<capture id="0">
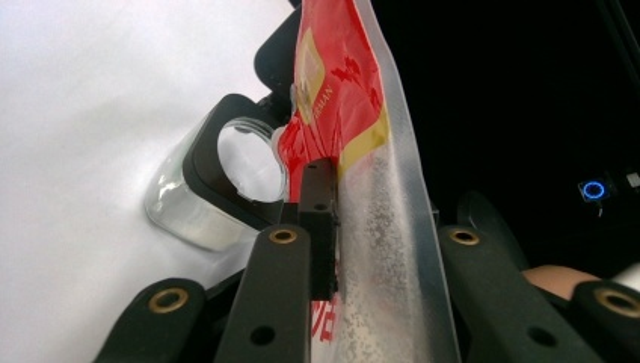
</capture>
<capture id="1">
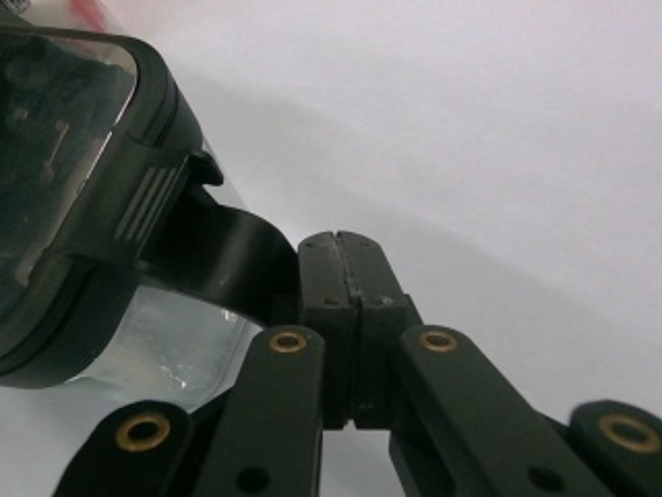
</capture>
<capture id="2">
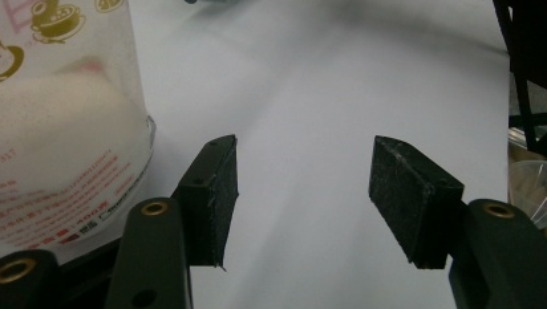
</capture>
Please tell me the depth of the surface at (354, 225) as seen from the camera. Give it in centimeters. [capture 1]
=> 16.5 cm
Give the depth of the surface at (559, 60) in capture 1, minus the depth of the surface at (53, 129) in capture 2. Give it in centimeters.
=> 7.4 cm
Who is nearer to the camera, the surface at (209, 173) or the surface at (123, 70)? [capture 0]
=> the surface at (209, 173)
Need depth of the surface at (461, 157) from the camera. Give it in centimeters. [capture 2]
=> 25.3 cm
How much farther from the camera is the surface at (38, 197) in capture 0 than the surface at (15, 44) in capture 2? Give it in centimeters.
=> 9.9 cm
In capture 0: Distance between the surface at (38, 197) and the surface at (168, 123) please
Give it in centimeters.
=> 10.0 cm
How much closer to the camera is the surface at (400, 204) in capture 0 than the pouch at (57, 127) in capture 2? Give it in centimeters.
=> 3.4 cm
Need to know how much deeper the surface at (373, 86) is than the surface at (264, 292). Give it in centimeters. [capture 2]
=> 10.7 cm
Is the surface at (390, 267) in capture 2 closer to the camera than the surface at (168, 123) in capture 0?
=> yes
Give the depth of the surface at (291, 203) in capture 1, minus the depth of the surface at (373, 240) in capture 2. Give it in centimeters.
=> -2.7 cm
